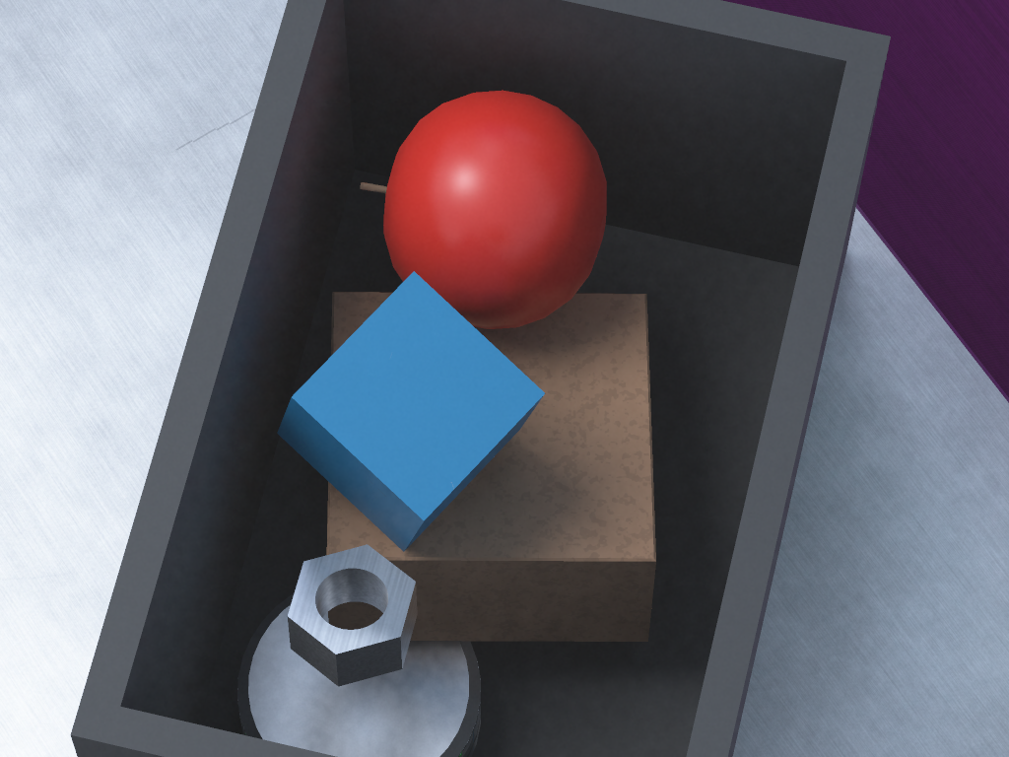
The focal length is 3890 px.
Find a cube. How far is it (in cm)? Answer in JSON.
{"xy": [408, 411], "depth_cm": 126.3}
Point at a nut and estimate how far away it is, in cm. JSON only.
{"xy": [345, 585], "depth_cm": 130.6}
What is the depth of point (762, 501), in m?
1.240
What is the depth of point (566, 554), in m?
1.313
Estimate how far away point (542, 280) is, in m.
1.317
